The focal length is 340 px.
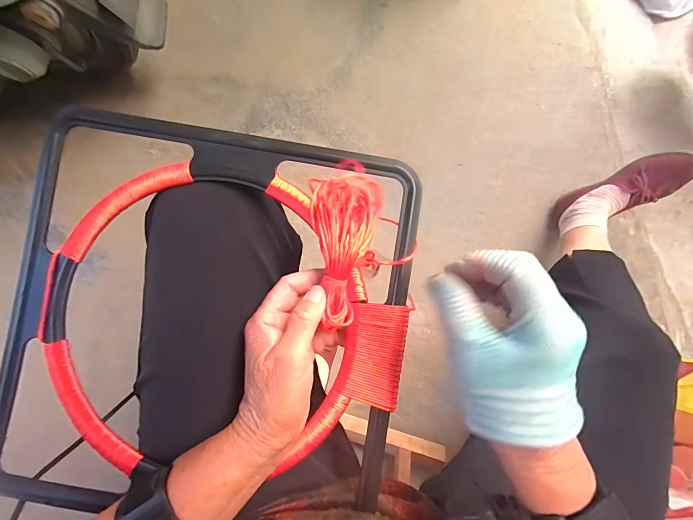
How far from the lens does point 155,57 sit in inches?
34.27

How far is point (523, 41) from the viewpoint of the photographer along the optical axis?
92.2 centimetres

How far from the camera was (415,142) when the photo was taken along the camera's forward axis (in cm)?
84.4

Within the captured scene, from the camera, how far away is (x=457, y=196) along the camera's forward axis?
81.0 cm

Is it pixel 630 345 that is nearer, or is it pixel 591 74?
pixel 630 345

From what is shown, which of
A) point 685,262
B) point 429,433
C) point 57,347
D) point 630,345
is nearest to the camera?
point 57,347

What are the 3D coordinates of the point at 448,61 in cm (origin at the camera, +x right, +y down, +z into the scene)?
(27.3, -52.8, 90.9)

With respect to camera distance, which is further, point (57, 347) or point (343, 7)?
point (343, 7)

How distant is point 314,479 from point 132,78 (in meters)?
1.04

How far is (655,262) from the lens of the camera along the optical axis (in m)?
0.76

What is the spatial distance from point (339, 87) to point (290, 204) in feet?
2.34

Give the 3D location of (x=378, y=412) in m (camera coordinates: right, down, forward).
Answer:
(0.027, 0.127, 0.285)

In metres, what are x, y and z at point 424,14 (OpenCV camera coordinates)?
(0.219, -0.688, 0.956)

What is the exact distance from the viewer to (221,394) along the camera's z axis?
0.907ft

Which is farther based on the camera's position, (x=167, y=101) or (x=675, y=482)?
(x=167, y=101)

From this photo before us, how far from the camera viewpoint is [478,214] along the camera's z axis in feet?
2.61

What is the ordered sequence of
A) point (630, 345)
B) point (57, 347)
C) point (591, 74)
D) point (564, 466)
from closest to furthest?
point (564, 466)
point (57, 347)
point (630, 345)
point (591, 74)

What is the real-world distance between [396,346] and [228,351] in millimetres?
142

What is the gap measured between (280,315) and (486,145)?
29.83 inches

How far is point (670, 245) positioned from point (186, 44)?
127.6 cm

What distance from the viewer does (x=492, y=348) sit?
200 millimetres

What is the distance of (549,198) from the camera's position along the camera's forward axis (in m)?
0.80

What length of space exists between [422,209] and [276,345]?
64.9 centimetres
